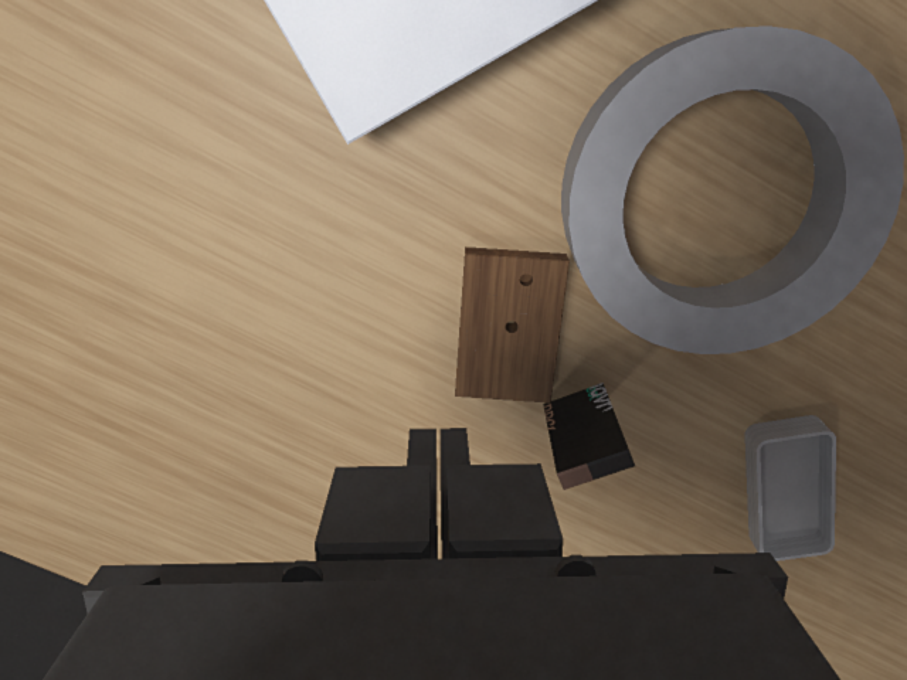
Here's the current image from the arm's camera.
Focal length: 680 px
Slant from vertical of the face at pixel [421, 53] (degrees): 90
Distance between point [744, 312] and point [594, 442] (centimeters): 7.4
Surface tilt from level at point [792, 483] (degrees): 0
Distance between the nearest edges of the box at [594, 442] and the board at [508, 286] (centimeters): 0.4
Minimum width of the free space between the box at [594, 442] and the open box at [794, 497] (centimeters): 6.3
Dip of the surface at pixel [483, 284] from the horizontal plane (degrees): 0
